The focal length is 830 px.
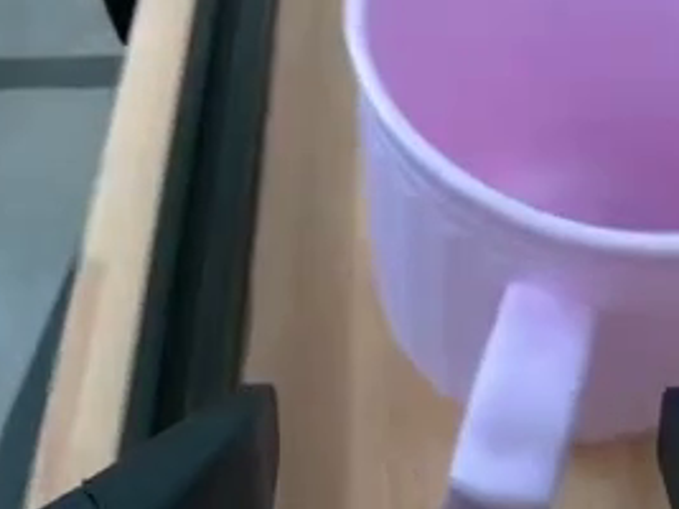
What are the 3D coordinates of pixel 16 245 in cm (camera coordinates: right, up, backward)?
(-47.6, 1.2, -126.2)

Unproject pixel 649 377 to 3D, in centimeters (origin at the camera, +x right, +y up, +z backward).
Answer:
(5.2, -2.0, -13.2)

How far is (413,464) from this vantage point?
175 mm

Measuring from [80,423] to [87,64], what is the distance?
1.392 metres

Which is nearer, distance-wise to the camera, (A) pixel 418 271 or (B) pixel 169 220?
(A) pixel 418 271

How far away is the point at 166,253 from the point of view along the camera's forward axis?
19.4 centimetres

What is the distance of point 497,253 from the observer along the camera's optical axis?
110 mm

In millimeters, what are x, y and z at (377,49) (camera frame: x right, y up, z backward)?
(6, 31, -125)

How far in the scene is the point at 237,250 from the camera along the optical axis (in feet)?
0.666

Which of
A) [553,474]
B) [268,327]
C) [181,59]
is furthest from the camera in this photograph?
[181,59]

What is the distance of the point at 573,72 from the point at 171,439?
11.7cm

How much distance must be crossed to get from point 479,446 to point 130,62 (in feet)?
0.578

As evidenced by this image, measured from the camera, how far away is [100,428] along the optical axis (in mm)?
173

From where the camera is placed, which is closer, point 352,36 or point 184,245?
point 352,36

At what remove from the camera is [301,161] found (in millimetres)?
223

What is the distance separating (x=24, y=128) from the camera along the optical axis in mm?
1391

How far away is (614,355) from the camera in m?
0.123

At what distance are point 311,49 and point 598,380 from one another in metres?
0.148

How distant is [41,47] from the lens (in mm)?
1498

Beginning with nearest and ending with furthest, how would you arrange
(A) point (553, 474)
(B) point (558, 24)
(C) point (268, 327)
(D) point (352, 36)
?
(A) point (553, 474) < (D) point (352, 36) < (B) point (558, 24) < (C) point (268, 327)

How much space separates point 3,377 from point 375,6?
1128 mm

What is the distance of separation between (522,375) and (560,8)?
8.5cm

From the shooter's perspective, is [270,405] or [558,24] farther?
[558,24]
